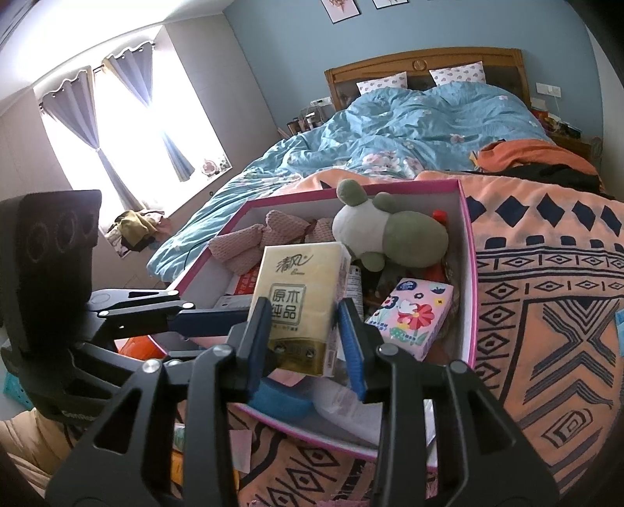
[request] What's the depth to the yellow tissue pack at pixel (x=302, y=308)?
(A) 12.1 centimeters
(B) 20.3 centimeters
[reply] (A) 12.1 centimeters
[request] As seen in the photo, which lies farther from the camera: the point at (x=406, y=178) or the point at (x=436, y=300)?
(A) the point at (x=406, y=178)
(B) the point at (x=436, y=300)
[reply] (A) the point at (x=406, y=178)
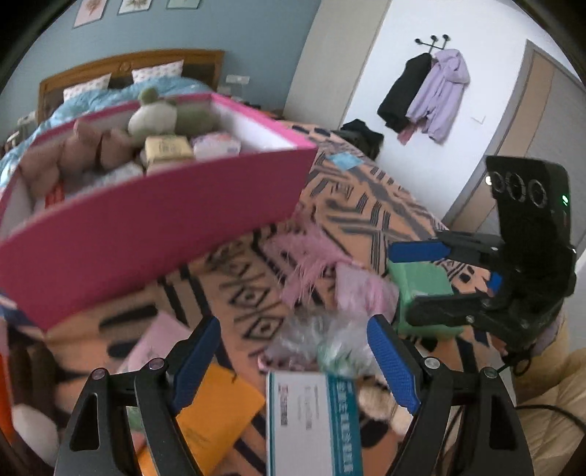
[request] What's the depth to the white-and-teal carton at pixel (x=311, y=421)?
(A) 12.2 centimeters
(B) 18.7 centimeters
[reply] (A) 12.2 centimeters
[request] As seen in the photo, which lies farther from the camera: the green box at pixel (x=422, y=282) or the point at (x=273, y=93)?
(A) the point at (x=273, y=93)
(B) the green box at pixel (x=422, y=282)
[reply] (A) the point at (x=273, y=93)
